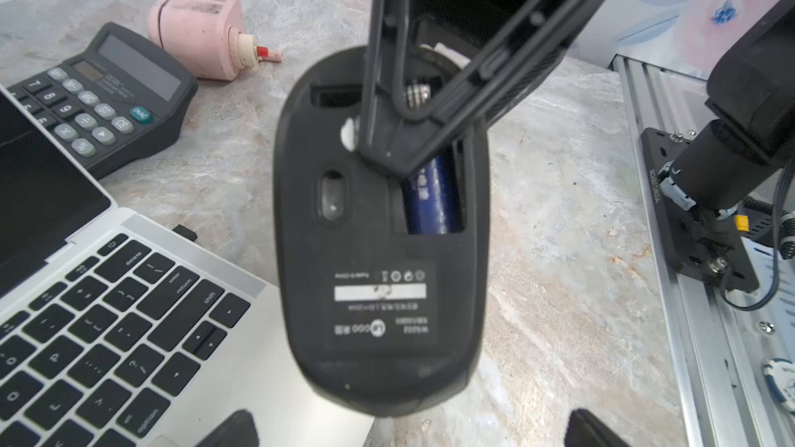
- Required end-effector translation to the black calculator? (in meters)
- The black calculator is 0.240 m to the left, 0.060 m up and 0.216 m forward.
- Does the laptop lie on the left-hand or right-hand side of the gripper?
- For the laptop, it's left.
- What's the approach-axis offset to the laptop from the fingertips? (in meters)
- Around 0.074 m forward.
